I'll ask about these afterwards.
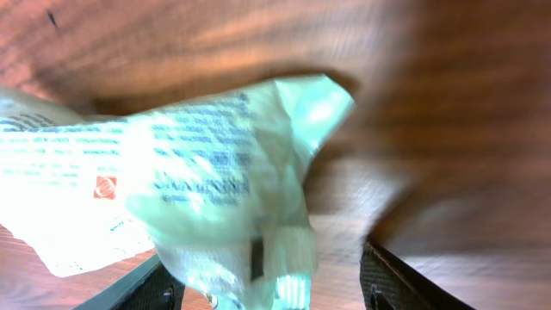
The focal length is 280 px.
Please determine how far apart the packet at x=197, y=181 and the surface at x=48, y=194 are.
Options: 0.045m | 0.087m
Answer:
0.045m
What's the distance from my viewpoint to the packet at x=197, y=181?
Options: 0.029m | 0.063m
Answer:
0.063m
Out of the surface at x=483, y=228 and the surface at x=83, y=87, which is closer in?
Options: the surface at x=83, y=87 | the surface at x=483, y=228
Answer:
the surface at x=483, y=228
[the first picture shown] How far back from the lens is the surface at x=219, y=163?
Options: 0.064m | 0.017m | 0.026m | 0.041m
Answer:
0.064m
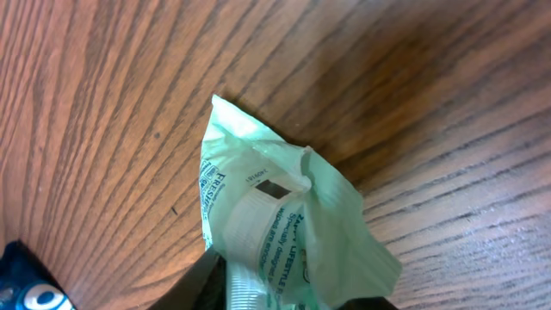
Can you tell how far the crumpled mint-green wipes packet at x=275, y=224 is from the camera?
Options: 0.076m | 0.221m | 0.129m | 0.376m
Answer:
0.076m
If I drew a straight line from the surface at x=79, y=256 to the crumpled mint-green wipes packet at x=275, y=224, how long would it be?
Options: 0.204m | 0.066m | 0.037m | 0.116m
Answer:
0.204m
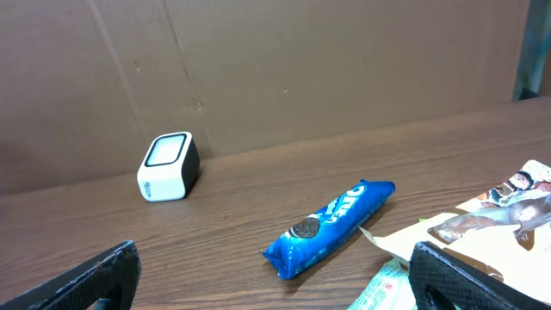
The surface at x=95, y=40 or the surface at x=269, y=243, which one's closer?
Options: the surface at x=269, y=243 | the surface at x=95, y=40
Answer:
the surface at x=269, y=243
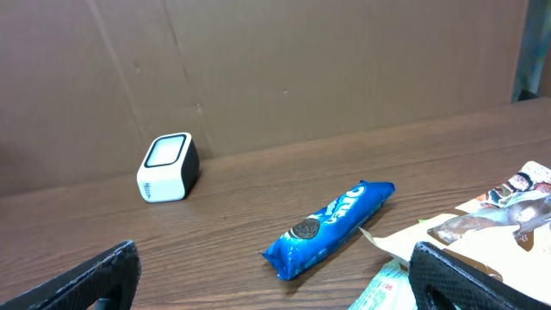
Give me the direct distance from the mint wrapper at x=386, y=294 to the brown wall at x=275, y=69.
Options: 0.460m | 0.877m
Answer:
0.460m
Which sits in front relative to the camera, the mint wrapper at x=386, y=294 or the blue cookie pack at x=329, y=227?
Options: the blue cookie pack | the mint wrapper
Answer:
the mint wrapper
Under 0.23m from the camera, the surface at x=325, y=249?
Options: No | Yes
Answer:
No
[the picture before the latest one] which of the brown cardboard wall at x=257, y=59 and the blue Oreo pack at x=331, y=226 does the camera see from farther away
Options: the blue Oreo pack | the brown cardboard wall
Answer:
the brown cardboard wall
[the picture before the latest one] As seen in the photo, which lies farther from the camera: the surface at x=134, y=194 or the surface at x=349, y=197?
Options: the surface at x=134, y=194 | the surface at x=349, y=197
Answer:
the surface at x=134, y=194
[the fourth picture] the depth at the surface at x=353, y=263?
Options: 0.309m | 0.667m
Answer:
0.309m
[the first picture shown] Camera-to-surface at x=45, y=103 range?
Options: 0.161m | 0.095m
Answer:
0.095m
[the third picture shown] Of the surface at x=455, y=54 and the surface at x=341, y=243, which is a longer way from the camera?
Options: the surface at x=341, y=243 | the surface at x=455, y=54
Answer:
the surface at x=455, y=54
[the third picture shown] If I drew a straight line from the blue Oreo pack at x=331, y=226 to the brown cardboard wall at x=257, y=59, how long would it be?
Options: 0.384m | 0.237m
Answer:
0.384m
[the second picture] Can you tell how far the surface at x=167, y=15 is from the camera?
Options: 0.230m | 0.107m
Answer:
0.107m
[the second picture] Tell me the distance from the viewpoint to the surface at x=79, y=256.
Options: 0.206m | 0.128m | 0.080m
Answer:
0.206m
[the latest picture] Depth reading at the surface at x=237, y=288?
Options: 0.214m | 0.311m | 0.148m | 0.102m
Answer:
0.311m
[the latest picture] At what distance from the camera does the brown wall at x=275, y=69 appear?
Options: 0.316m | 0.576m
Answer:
0.576m
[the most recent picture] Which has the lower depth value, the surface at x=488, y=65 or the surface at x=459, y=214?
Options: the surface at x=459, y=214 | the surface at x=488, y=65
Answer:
the surface at x=459, y=214
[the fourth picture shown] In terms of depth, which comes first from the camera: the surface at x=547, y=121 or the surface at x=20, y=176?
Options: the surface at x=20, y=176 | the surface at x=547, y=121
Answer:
the surface at x=547, y=121
